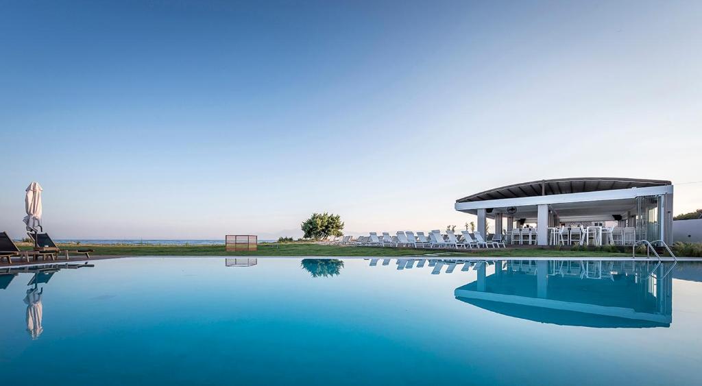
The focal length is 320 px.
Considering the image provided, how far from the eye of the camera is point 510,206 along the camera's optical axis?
58.4 ft

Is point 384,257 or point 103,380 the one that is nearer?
point 103,380

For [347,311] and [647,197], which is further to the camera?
[647,197]

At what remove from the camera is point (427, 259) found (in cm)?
1267

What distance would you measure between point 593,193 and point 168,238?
7164 centimetres

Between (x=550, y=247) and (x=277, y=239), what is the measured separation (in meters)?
24.2

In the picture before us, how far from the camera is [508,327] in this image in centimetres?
414

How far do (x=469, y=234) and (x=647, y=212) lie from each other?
309 inches

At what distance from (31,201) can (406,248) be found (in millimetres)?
15740

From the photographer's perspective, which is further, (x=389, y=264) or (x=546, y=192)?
(x=546, y=192)

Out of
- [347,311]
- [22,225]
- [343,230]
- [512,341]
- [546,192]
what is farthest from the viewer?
[343,230]

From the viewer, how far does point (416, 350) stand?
10.9 ft

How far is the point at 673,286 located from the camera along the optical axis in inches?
286

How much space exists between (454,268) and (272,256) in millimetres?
7528

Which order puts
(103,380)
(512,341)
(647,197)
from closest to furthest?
(103,380) → (512,341) → (647,197)

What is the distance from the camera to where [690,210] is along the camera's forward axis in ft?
99.9

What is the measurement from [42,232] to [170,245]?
9860 millimetres

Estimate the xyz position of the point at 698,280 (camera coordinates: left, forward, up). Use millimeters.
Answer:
(-8718, 8148, -2186)

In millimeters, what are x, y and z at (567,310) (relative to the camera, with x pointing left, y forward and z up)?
(-3379, 5055, -1836)

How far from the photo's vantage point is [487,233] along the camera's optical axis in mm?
20734

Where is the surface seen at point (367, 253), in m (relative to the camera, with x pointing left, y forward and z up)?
(-0.75, 15.16, -2.82)

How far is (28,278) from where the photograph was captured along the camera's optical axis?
25.9 feet

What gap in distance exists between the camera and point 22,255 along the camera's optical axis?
11.3 meters
